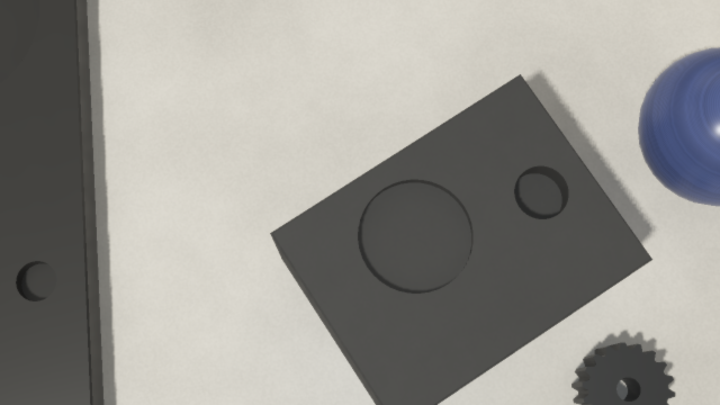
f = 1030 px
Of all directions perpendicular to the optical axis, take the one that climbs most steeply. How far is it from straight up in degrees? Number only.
79
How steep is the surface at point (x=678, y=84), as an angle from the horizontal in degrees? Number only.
51
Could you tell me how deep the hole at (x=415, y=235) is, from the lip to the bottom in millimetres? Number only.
3
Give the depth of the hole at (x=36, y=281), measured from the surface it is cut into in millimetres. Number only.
5
